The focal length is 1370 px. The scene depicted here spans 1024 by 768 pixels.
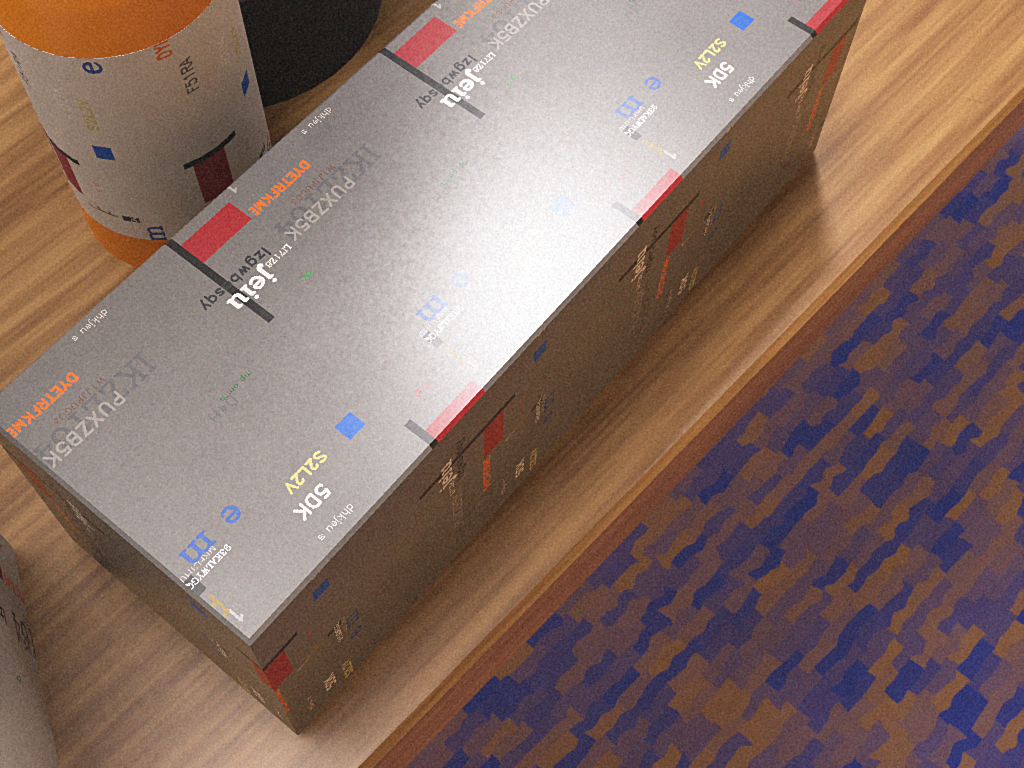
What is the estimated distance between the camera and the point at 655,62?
0.957 feet

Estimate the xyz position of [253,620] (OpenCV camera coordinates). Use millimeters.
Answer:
(-44, 40, 234)

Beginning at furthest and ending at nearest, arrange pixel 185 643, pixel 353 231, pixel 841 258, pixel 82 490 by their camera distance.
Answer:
pixel 841 258, pixel 185 643, pixel 353 231, pixel 82 490

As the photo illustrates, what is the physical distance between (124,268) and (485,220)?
0.385ft

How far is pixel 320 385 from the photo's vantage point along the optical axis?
0.26 meters

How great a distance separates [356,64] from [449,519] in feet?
0.49

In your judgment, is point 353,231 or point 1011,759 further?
point 1011,759

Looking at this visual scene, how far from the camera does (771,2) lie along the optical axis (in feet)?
0.98

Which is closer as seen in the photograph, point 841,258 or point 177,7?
point 177,7

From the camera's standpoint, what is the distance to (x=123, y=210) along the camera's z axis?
1.053 ft

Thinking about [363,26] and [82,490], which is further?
[363,26]

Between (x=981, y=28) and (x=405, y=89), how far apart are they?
7.35 inches

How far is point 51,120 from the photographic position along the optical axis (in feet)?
0.98

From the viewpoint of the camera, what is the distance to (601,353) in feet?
1.01

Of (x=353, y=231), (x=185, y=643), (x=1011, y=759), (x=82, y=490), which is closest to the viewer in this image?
(x=82, y=490)

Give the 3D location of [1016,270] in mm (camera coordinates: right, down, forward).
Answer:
(420, -94, 1140)

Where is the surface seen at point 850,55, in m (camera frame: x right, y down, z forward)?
(0.094, -0.091, 0.380)

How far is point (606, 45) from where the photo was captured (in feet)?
0.96

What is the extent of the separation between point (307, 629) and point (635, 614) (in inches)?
30.18

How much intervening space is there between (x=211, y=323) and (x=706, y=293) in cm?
13.5

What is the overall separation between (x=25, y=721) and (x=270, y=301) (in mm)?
97

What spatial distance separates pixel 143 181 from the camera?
0.31m

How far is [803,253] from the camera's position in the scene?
0.35 meters
